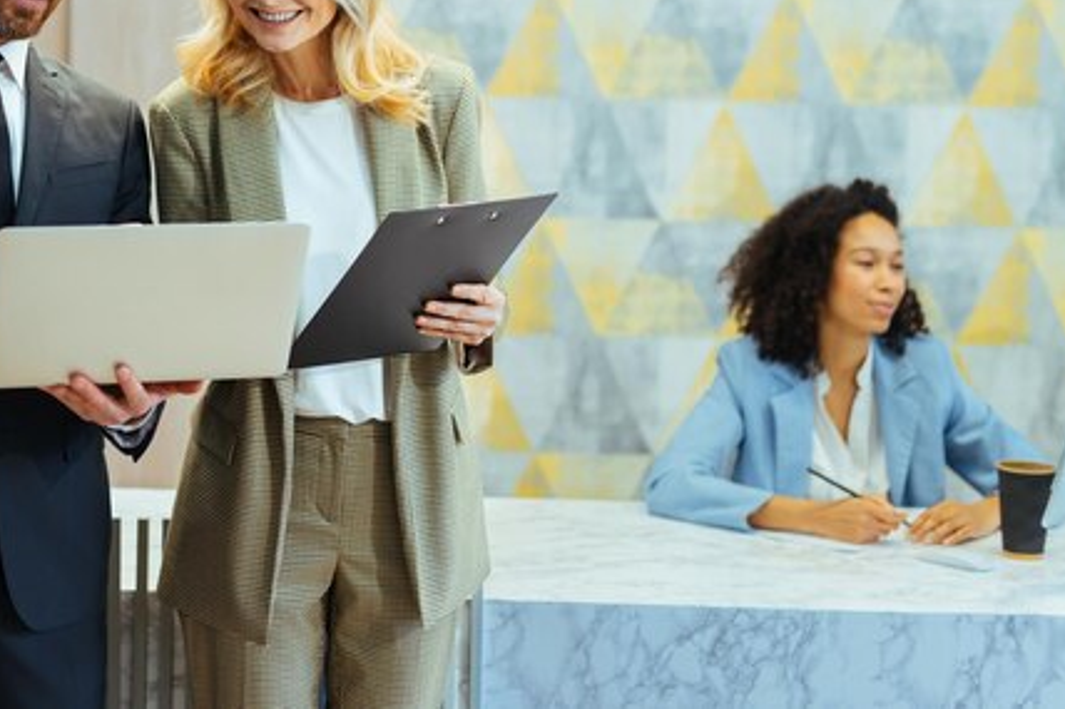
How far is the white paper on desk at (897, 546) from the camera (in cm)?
245.5
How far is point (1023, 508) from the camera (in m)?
2.412
